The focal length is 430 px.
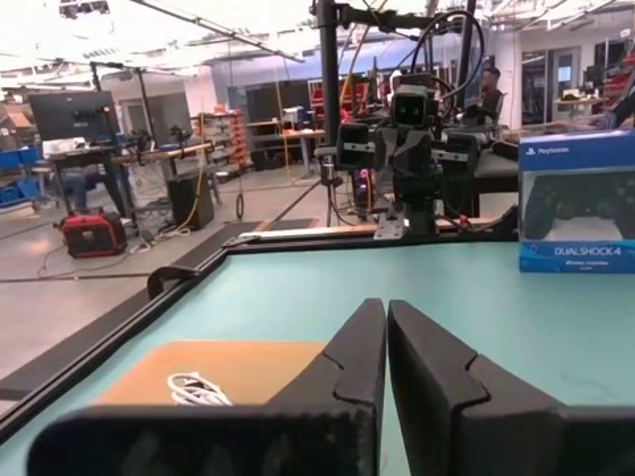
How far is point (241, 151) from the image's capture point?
235.32 inches

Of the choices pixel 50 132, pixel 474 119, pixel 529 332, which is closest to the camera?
pixel 529 332

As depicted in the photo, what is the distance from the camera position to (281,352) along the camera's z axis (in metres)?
0.426

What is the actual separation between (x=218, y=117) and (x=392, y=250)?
540.2cm

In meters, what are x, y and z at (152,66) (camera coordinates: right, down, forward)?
(-2.142, -2.236, 5.745)

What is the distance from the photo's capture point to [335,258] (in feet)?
2.690

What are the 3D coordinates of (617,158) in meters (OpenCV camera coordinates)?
(0.405, -0.108, 0.549)

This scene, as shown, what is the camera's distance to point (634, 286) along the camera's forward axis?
0.562 meters

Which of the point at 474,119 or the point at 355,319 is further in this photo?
the point at 474,119

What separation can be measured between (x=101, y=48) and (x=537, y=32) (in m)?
5.368

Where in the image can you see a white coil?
[196,389]

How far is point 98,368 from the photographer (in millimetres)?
574

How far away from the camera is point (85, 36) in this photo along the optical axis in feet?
18.078

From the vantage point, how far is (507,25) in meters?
4.915

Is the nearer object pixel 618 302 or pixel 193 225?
pixel 618 302

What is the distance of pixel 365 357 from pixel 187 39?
6417mm

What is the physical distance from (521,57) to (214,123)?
3.936 meters

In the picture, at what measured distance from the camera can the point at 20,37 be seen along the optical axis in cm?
538.0
